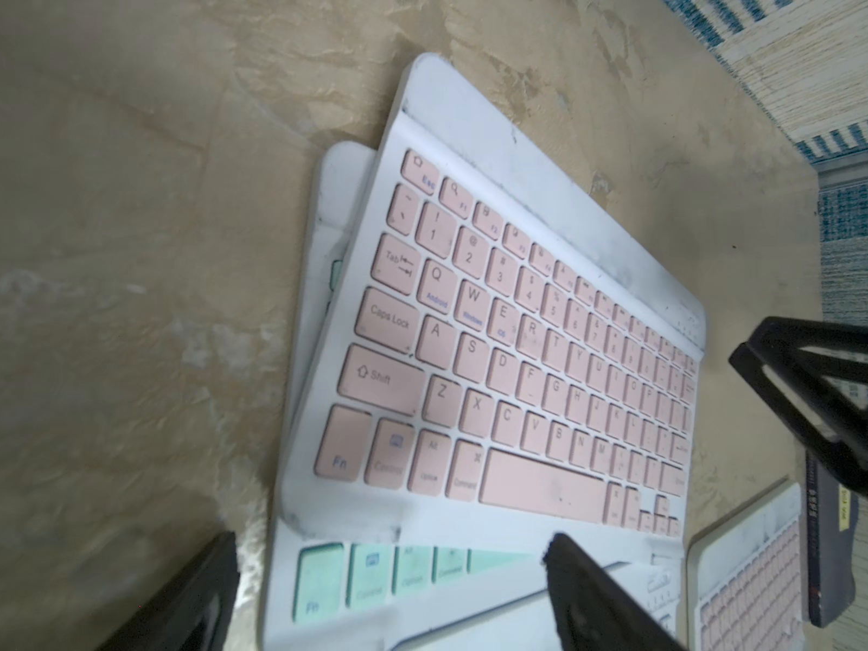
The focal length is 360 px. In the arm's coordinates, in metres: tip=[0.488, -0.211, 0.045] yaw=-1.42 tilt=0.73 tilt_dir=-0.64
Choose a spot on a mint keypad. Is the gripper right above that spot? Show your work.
Mint keypad: pixel (373, 574)
Going straight down, the gripper lands at: (376, 503)
Error right in the image: about 0.002 m
Error up in the image: about -0.023 m
Image right, in the arm's axes = (cos(yaw), sin(yaw)) = (cos(-1.42), sin(-1.42)) = (0.150, -0.989)
Image up, in the arm's axes = (-sin(yaw), cos(yaw)) = (0.989, 0.150)
Move = error right * image right + error up * image up = 0.002 * (0.150, -0.989) + (-0.023) * (0.989, 0.150) = (-0.022, -0.005) m
New position = tip + move = (0.488, -0.211) + (-0.022, -0.005) = (0.466, -0.216) m
Distance to move = sqrt((-0.022)^2 + (-0.005)^2) = 0.023 m
Lined up (within 0.02 m)? 0.023 >= 0.02, so no
